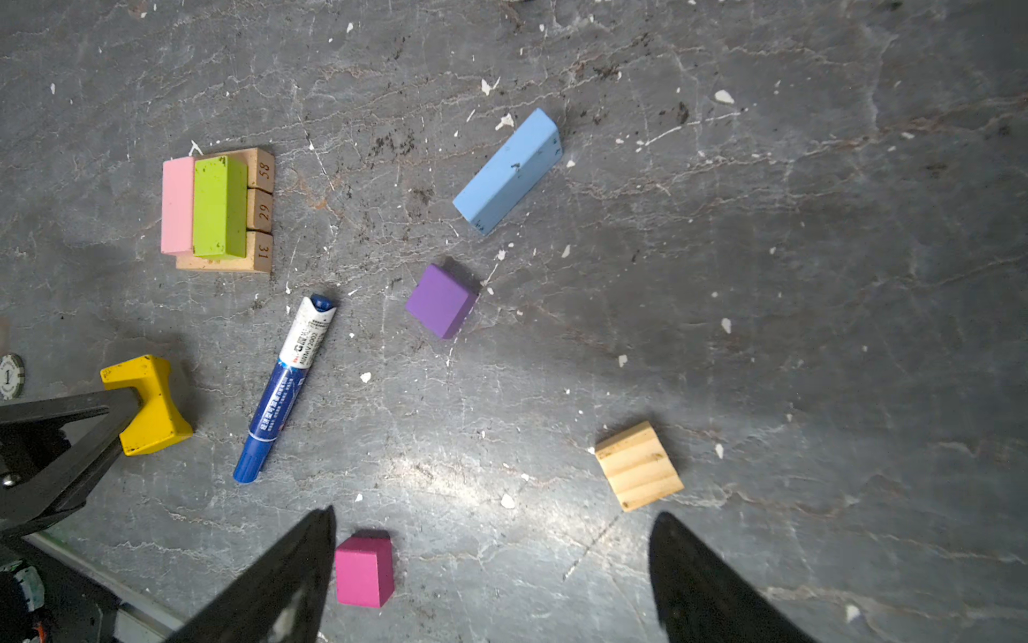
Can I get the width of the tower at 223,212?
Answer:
7.3 centimetres
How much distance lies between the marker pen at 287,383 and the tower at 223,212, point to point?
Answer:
11.2 centimetres
